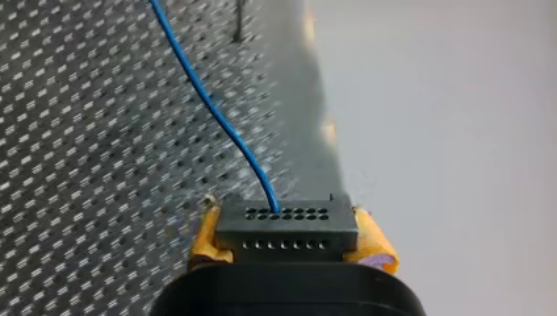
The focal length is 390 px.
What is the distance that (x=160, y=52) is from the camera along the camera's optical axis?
386 millimetres

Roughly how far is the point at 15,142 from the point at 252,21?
0.250m

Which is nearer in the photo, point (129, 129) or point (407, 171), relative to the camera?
point (129, 129)

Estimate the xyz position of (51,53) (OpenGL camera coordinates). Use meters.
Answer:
(-0.217, 0.110, -0.377)

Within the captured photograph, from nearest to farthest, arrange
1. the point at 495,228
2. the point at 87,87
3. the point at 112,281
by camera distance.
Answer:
1. the point at 112,281
2. the point at 87,87
3. the point at 495,228

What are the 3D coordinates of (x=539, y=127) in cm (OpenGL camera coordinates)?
(27.4, 4.4, -42.0)

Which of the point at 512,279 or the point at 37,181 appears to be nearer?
the point at 37,181

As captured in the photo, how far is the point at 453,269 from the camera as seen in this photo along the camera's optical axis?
0.393 meters

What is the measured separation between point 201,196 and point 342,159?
0.466 feet

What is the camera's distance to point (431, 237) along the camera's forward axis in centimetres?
39.5

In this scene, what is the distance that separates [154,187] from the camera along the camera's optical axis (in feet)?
1.201

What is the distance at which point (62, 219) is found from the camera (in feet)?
1.166

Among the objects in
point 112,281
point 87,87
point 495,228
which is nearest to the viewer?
point 112,281

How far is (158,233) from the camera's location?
0.360 m

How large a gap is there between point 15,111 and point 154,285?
0.205 meters

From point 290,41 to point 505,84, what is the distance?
0.763 ft

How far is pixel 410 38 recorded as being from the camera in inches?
16.52

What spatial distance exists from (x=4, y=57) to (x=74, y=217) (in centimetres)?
16.8

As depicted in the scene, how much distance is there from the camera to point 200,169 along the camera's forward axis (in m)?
0.372

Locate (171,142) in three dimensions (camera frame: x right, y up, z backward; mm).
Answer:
(-103, 25, -374)

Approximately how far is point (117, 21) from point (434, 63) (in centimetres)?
32.4

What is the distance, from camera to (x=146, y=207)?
0.363 m
